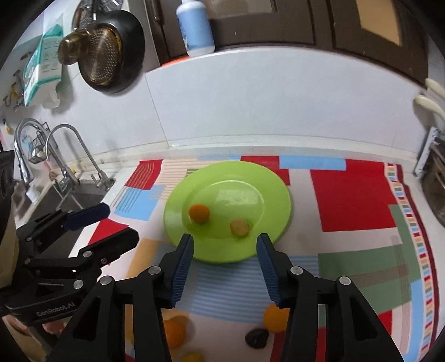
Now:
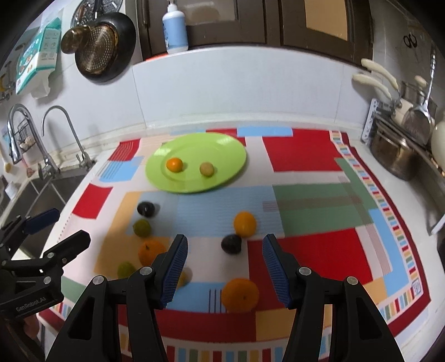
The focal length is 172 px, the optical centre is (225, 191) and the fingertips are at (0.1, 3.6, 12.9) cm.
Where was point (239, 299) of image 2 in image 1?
out of view
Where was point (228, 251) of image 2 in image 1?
[252, 346]
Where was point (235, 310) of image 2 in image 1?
out of view
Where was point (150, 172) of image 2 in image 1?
[169, 215]
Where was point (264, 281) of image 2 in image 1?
out of view
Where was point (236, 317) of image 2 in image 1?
out of view
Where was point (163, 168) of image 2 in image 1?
[184, 214]
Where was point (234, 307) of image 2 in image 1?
out of view
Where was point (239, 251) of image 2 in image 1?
[264, 346]
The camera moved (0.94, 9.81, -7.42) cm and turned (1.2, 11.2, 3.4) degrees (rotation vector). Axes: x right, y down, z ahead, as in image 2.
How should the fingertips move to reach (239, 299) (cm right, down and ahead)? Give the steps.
Match in image 1: out of view, so can't triangulate
Depth by eye: about 14.6 cm
Right of the camera: about 1.4 cm
Down from the camera: about 10.7 cm
Offset = (right, down, depth) - fingertips = (1.4, 10.7, 14.6) - (0.1, 3.6, 12.9) = (1.3, 7.1, 1.7) cm
Is that point where the fingertips would close? no
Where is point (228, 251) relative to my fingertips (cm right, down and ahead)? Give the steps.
Match in image 1: (252, 346)
Lens distortion: too large to triangulate
Depth by eye: about 20.7 cm
Right of the camera: about 0.5 cm
Down from the camera: about 7.6 cm
Offset = (right, down, depth) - fingertips = (0.5, 7.6, 20.7) - (0.1, 3.6, 12.9) = (0.4, 4.0, 7.8) cm
Is that point where the fingertips would close? no
